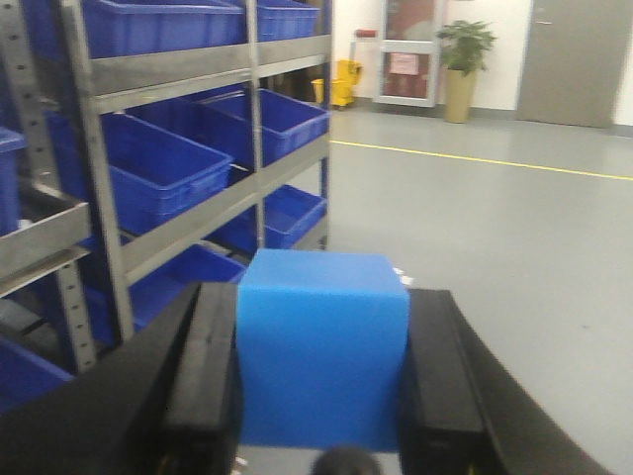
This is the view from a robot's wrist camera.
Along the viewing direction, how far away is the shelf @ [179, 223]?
1.197 m
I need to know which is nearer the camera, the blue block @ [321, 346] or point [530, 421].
Point [530, 421]
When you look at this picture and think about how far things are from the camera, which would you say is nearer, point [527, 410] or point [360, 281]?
Point [527, 410]
